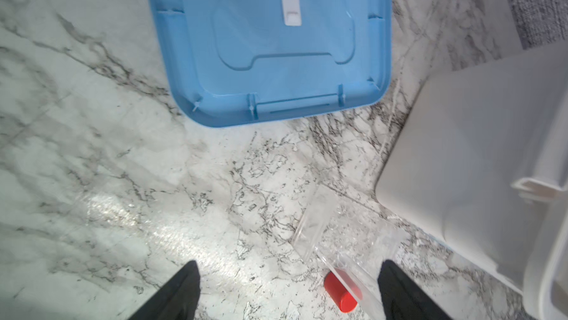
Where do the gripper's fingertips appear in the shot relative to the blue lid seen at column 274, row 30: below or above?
Below.

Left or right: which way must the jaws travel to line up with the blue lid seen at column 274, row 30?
left

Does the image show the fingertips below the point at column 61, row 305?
No.

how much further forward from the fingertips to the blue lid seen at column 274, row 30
Roughly 17.5 cm.

